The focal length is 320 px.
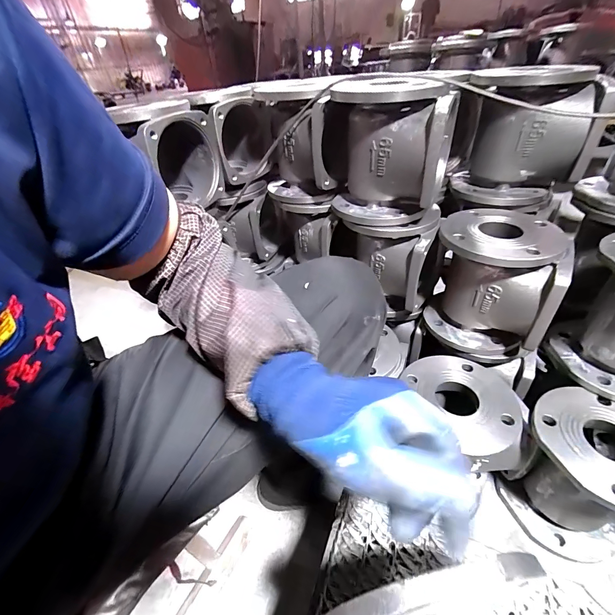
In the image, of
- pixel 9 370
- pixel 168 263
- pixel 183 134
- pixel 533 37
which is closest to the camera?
pixel 9 370

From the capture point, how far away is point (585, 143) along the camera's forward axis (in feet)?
1.63

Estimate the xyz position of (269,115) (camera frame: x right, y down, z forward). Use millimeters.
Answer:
(-76, -386, 645)

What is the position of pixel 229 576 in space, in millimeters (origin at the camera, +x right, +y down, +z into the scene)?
(-122, 423, 505)

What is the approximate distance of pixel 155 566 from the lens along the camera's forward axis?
1.123ft

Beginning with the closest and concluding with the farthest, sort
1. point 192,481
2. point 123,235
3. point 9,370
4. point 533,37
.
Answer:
point 9,370 → point 123,235 → point 192,481 → point 533,37

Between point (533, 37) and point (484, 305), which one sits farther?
point (533, 37)

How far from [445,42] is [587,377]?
3.421ft

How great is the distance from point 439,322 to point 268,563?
0.51 meters

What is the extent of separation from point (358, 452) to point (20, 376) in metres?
0.18

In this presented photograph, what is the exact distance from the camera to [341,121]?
523 mm

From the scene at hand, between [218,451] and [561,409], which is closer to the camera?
[218,451]

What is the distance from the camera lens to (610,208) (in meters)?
0.52

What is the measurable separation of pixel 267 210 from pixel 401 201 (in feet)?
1.29

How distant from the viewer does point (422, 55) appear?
3.553 feet

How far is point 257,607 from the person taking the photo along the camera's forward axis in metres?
0.48

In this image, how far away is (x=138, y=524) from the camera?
29.0 cm

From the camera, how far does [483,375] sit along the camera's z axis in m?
0.55

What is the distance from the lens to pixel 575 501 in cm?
45.5

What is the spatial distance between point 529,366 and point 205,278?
571mm

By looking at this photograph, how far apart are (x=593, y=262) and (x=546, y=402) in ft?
0.98

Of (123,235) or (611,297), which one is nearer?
(123,235)

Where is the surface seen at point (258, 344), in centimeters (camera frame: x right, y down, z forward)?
(-3.4, 2.6, 22.4)
